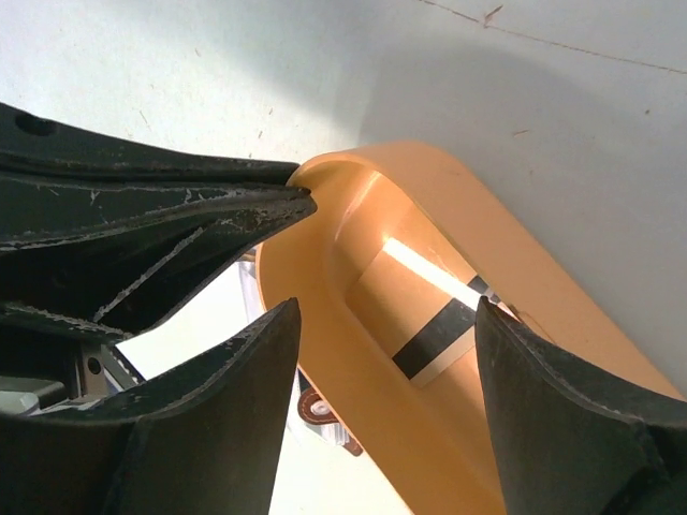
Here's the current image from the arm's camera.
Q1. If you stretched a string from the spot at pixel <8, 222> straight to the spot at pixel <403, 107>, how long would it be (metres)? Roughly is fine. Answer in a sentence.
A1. The spot at pixel <8, 222> and the spot at pixel <403, 107> sit about 0.13 metres from each other.

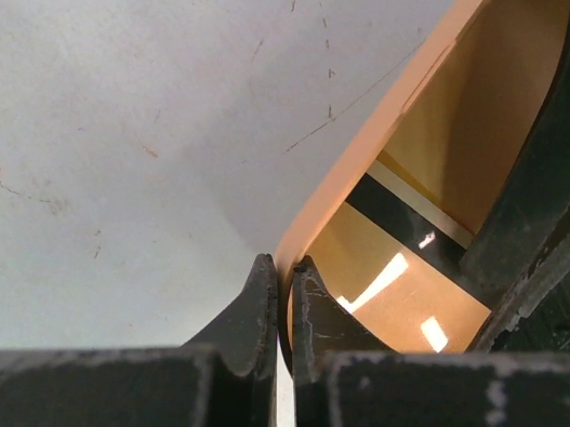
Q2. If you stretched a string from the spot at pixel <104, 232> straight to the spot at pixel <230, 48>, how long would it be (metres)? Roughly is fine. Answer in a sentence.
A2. The spot at pixel <104, 232> and the spot at pixel <230, 48> sit about 0.11 metres from each other.

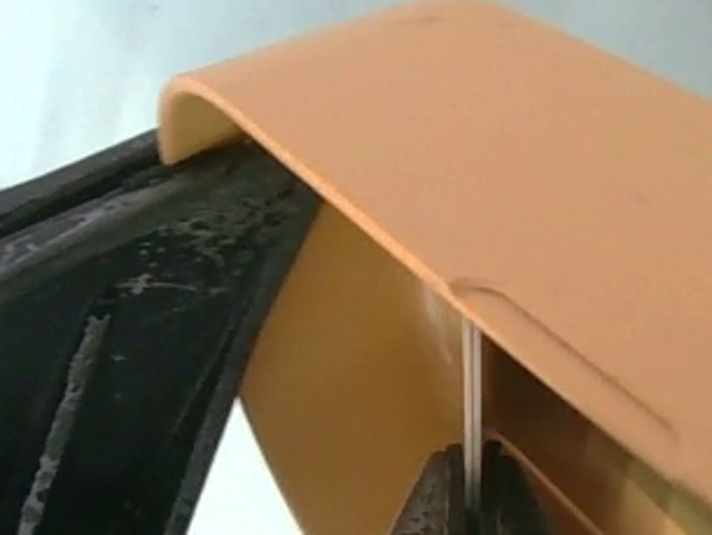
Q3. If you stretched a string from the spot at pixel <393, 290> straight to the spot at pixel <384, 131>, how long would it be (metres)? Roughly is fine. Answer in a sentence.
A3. The spot at pixel <393, 290> and the spot at pixel <384, 131> sit about 0.07 metres from each other.

